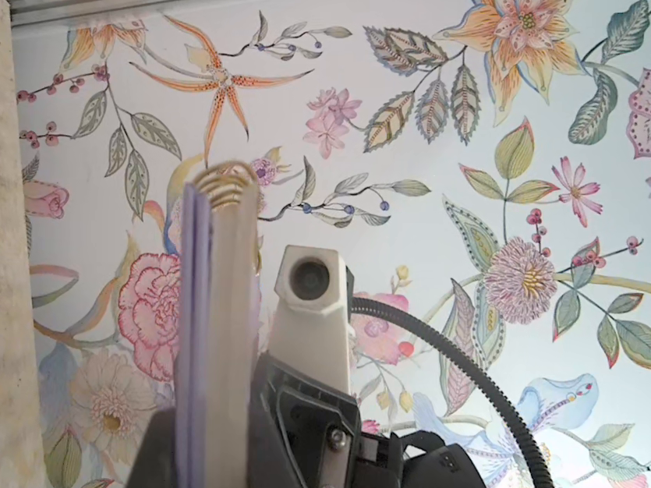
Which object lies further away from the lens, the spot at [563, 289] or the spot at [7, 419]?
Answer: The spot at [563, 289].
Is it the spot at [312, 421] or the spot at [528, 263] that's farther from the camera?
Answer: The spot at [528, 263].
How far away from the viewer does the spot at [122, 367] sit?
Answer: 0.682 meters.
